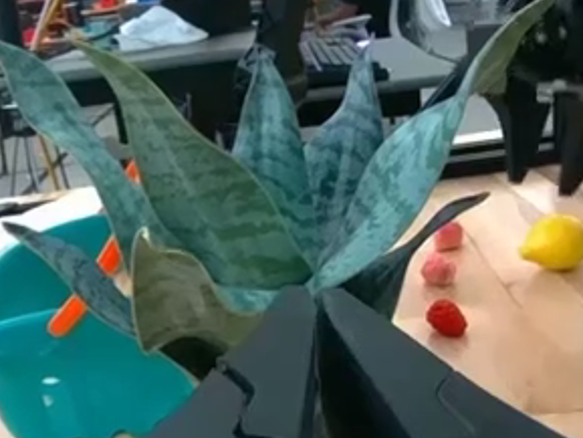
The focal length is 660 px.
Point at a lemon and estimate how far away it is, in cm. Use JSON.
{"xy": [559, 237], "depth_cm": 51.7}
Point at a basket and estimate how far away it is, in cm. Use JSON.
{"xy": [79, 388], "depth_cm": 37.2}
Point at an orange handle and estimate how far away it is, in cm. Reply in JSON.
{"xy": [67, 317], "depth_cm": 34.9}
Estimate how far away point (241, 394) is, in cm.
6.7
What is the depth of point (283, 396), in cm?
6.7
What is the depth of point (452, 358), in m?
0.435
